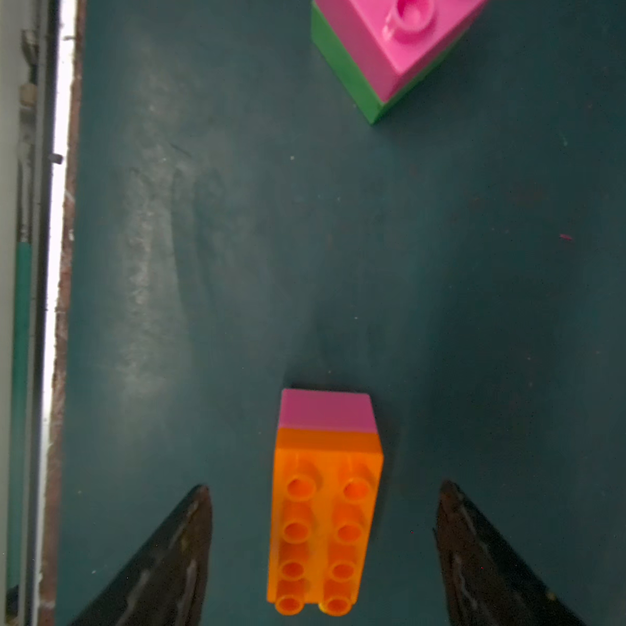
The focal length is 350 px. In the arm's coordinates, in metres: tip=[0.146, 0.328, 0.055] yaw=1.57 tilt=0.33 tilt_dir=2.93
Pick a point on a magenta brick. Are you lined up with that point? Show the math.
Magenta brick: pixel (337, 411)
Where the gripper would land: (323, 488)
Gap right in the image ≈ 0.007 m
Gap up in the image ≈ 0.014 m
Image right, in the arm's axes = (cos(yaw), sin(yaw)) = (cos(1.57), sin(1.57)) = (0.001, 1.000)
Image up, in the arm's axes = (-sin(yaw), cos(yaw)) = (-1.000, 0.001)
Move = gap right · image right + gap up · image up = 0.007 · (0.001, 1.000) + 0.014 · (-1.000, 0.001) = (-0.014, 0.007) m
New position = tip + move = (0.146, 0.328) + (-0.014, 0.007) = (0.132, 0.335) m
Distance to move = √((-0.014)² + 0.007²) = 0.016 m
Lined up (within 0.02 m)? 0.016 < 0.02, so yes
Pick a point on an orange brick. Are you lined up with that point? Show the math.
Orange brick: pixel (327, 466)
Where the gripper would land: (323, 488)
Gap right in the image ≈ 0.002 m
Gap up in the image ≈ 0.006 m
Image right, in the arm's axes = (cos(yaw), sin(yaw)) = (cos(1.57), sin(1.57)) = (0.001, 1.000)
Image up, in the arm's axes = (-sin(yaw), cos(yaw)) = (-1.000, 0.001)
Move = gap right · image right + gap up · image up = 0.002 · (0.001, 1.000) + 0.006 · (-1.000, 0.001) = (-0.006, 0.002) m
New position = tip + move = (0.146, 0.328) + (-0.006, 0.002) = (0.140, 0.330) m
Distance to move = √((-0.006)² + 0.002²) = 0.006 m
Lined up (within 0.02 m)? 0.006 < 0.02, so yes
